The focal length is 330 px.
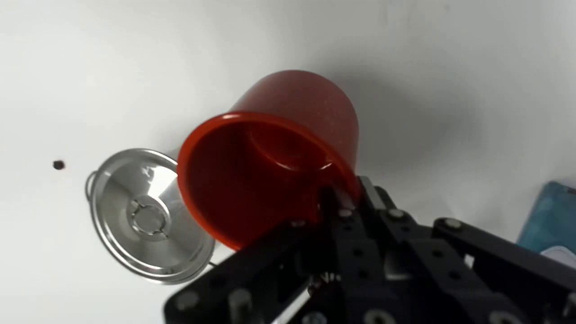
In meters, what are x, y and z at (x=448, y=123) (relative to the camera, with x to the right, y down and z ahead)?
(0.120, -0.030, 0.248)

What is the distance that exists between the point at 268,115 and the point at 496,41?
18.9 centimetres

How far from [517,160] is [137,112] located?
0.32 metres

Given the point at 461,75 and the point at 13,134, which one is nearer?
the point at 461,75

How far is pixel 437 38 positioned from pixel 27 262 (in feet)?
1.61

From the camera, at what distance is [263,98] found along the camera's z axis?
0.14 metres

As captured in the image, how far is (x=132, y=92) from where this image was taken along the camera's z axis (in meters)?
0.30

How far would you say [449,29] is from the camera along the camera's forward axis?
0.759 feet

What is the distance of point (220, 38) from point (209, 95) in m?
0.05

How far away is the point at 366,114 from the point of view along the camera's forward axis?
0.26 meters

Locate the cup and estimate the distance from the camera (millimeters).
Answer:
(270, 158), 228 millimeters

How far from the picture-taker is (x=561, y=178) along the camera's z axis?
0.787ft

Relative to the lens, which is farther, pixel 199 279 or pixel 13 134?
pixel 13 134

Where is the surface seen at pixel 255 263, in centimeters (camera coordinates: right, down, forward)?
(-1.0, 3.0, 10.0)

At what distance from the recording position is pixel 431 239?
0.353ft

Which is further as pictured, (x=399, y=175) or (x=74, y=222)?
(x=74, y=222)

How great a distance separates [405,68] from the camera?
0.24 meters

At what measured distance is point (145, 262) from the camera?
25.3cm
